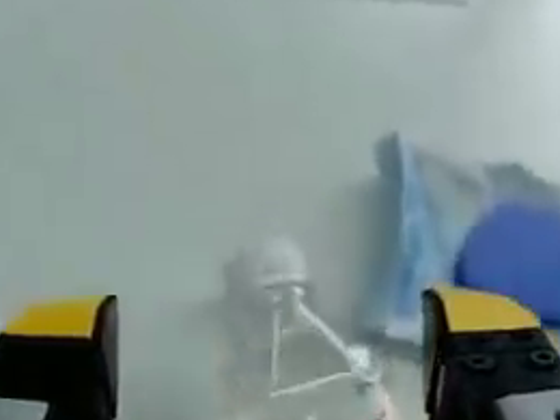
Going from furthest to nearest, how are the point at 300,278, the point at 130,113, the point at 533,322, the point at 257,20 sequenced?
the point at 257,20 > the point at 130,113 > the point at 300,278 > the point at 533,322

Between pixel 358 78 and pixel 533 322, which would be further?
pixel 358 78

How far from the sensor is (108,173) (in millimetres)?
214

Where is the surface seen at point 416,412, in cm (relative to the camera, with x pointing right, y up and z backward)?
(5.9, -9.2, -18.3)

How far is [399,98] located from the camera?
11.47 inches

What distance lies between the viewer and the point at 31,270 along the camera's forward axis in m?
0.18

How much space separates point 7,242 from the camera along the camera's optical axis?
182mm

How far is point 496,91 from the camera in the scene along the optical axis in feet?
1.05

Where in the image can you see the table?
[20,48]

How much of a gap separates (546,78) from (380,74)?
0.589 feet

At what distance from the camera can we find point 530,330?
92 mm

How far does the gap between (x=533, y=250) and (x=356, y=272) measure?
10.4cm

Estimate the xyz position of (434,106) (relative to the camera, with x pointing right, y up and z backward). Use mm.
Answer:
(105, 67, -294)

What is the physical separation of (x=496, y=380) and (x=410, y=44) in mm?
303

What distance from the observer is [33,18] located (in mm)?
260

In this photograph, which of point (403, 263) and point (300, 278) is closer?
point (300, 278)

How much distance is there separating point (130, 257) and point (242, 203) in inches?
2.39

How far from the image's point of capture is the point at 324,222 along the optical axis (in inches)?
8.95
